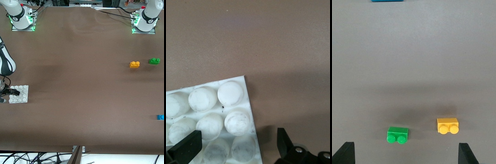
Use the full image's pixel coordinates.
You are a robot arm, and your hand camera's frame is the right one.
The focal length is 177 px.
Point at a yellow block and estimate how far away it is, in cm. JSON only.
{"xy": [448, 125], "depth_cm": 52.9}
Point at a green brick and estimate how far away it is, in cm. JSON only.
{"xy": [397, 135], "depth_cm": 53.4}
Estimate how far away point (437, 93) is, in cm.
55.3
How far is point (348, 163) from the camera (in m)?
0.14
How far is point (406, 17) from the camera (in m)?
0.51
